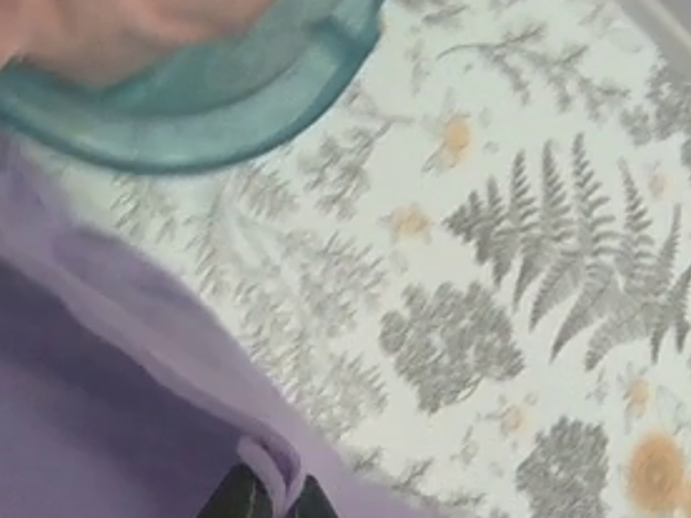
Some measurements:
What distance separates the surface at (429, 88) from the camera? around 41.0 cm
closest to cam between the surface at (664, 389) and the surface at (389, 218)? the surface at (389, 218)
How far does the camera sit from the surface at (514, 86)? around 43.6 cm
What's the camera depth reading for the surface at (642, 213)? around 47.5 cm
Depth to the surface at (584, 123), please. around 45.7 cm
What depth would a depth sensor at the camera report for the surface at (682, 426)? around 48.0 cm
